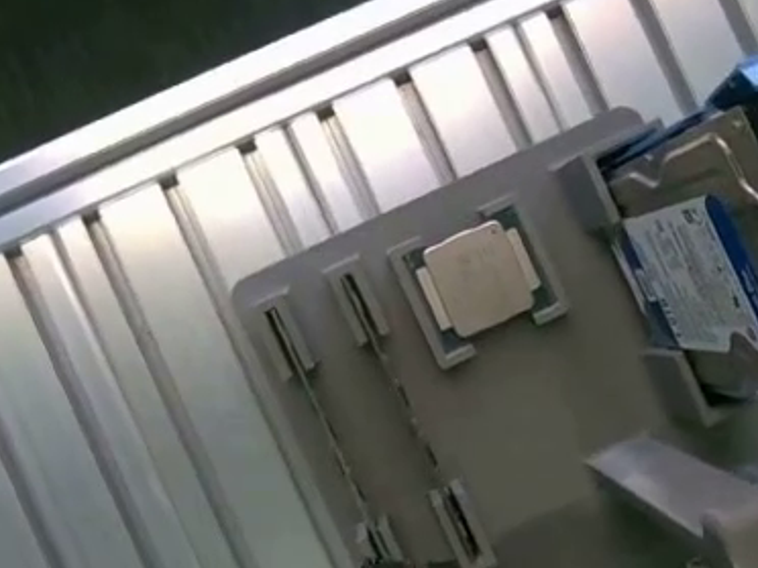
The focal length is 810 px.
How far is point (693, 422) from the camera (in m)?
0.369
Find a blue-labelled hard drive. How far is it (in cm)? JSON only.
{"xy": [740, 281], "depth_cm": 26.4}
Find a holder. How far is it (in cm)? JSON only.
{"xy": [335, 402], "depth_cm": 36.5}
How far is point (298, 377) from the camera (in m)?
0.365
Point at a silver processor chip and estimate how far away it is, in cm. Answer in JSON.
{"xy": [481, 281], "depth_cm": 35.5}
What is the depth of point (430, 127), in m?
0.382
